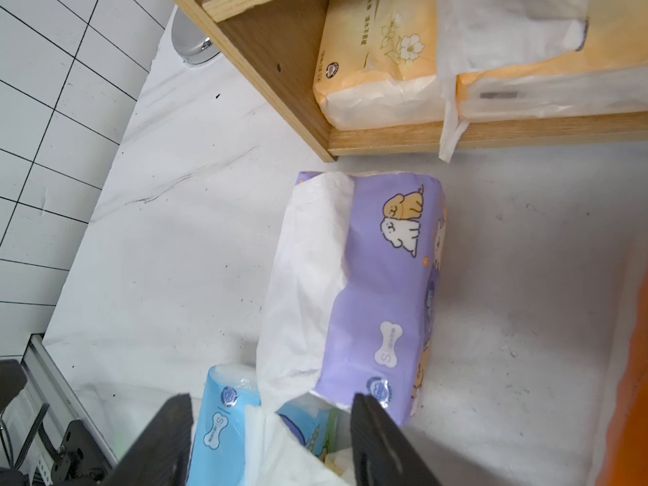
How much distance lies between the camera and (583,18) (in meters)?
0.17

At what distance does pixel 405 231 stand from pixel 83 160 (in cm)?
54.7

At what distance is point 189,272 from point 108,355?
0.537ft

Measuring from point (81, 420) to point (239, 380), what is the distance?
0.28m

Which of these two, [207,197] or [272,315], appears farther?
[207,197]

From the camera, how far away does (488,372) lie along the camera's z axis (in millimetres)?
219

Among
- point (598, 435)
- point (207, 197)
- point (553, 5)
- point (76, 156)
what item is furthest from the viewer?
point (76, 156)

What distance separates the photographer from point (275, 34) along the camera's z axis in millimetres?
206

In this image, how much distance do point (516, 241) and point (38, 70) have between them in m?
0.61

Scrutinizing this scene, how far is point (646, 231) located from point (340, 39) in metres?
0.21

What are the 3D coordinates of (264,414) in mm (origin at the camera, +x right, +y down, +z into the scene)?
(-40, 102, 209)

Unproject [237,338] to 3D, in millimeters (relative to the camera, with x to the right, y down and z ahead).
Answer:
(-84, 84, 304)

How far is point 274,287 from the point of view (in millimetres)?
219

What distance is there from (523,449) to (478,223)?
0.408 feet

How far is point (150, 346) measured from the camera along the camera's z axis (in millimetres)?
353

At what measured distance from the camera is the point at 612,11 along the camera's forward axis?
168 millimetres

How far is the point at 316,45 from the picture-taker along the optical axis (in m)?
0.25

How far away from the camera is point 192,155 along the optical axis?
403 millimetres

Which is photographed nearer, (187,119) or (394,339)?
(394,339)

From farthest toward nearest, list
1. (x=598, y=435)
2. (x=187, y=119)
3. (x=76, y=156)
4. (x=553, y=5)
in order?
(x=76, y=156) → (x=187, y=119) → (x=598, y=435) → (x=553, y=5)

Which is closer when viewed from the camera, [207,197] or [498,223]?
[498,223]

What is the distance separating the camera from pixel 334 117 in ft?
0.85

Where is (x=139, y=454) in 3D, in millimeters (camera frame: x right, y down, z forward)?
(-41, 43, 67)
